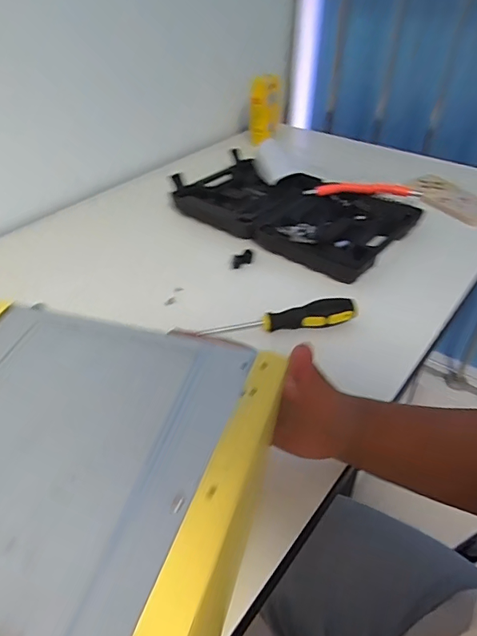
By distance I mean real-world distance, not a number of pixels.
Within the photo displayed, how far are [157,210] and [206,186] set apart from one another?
0.355 feet

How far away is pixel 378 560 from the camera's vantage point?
0.509 m

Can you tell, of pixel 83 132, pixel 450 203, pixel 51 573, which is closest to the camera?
pixel 51 573

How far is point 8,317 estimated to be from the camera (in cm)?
28.9

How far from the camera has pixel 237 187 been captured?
2.578 ft

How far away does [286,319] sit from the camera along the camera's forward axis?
520mm

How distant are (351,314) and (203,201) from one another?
1.146 ft

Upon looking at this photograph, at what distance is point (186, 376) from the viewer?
0.802 feet

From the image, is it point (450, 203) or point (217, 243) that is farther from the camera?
point (450, 203)

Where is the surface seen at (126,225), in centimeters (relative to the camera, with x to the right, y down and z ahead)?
(-17.9, -14.9, 72.9)

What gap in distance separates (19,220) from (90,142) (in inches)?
13.22

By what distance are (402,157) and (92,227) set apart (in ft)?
2.227

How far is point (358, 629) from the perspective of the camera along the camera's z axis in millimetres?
460

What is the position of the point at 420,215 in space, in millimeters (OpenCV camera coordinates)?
(282, -158, 708)

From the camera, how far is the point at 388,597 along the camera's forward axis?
473 mm

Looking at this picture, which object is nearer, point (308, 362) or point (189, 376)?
point (189, 376)

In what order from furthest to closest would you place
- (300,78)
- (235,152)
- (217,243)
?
(300,78), (235,152), (217,243)

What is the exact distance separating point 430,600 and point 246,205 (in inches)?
23.10

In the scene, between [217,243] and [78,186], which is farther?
[78,186]

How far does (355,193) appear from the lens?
73.3cm

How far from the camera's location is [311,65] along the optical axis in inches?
61.43

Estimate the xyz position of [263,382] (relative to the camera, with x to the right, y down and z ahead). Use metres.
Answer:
(0.014, 0.035, 0.249)

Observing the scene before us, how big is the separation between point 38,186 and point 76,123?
236mm
